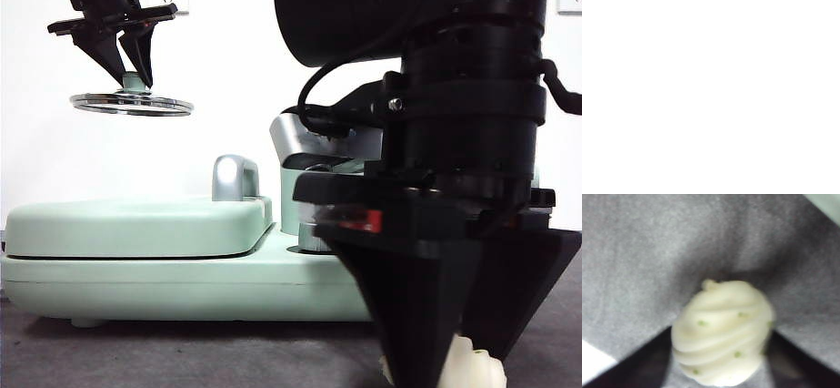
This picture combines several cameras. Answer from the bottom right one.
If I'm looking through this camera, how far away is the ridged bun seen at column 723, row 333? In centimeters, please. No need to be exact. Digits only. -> 9
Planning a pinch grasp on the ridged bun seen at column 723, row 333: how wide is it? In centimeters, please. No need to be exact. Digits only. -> 4
